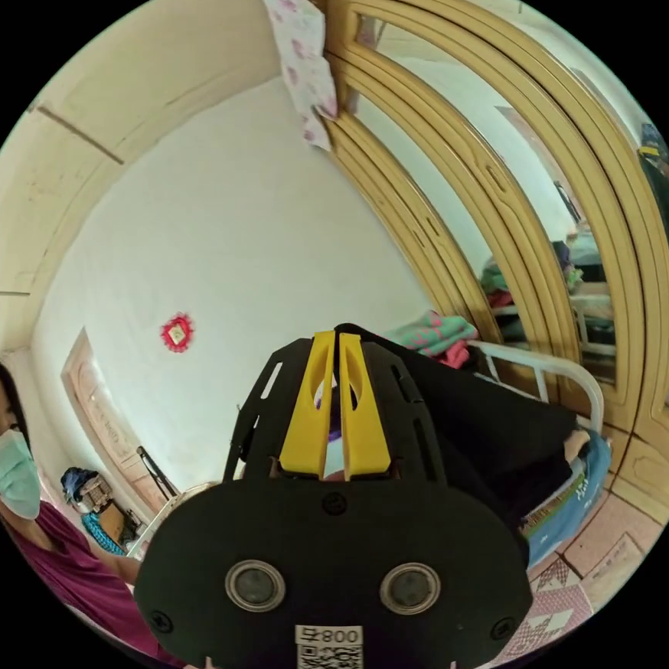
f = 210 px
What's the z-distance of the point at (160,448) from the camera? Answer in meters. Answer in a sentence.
The point at (160,448) appears at a camera distance of 1.193 m.
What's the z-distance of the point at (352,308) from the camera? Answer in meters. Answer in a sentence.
The point at (352,308) appears at a camera distance of 1.233 m.
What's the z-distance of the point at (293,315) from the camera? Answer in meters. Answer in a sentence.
The point at (293,315) appears at a camera distance of 1.207 m.
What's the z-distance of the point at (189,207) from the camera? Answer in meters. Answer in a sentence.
The point at (189,207) appears at a camera distance of 1.118 m.
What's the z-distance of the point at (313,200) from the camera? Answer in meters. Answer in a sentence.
The point at (313,200) appears at a camera distance of 1.177 m.
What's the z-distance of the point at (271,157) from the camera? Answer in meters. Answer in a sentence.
The point at (271,157) appears at a camera distance of 1.126 m.
